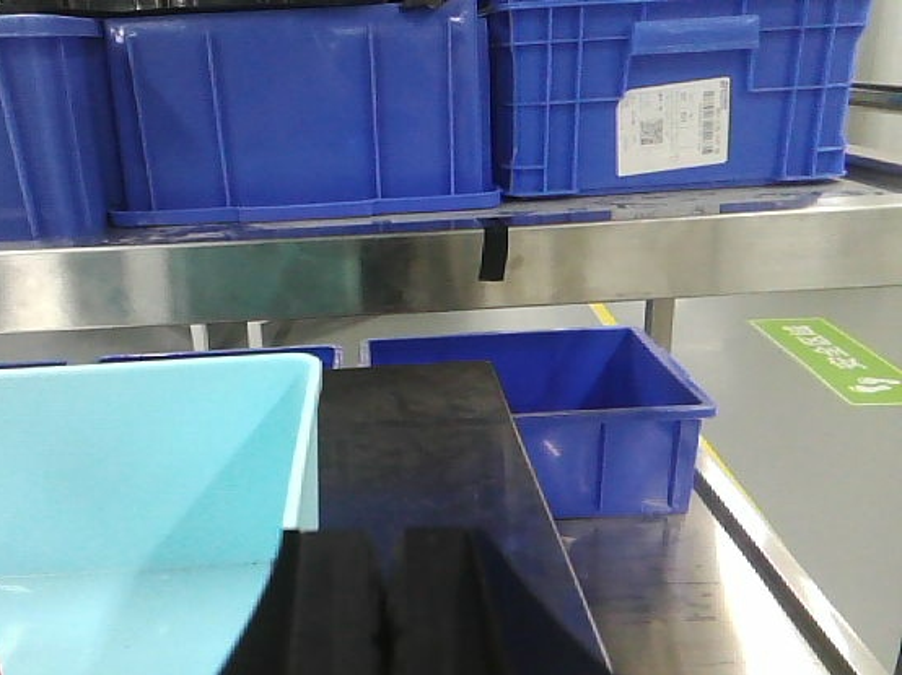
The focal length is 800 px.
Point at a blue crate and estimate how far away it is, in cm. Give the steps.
Position in the image: (766, 65)
Opposite edges: (494, 98), (847, 98)
Span in pixels = 847 - 494 = 353 px
Real span: about 31.2 cm
Depth = focal length * real span / span in pixels = 800 * 31.2 / 353 = 70.7 cm
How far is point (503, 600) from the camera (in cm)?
9.6
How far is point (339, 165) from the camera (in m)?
0.729
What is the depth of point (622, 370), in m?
1.358
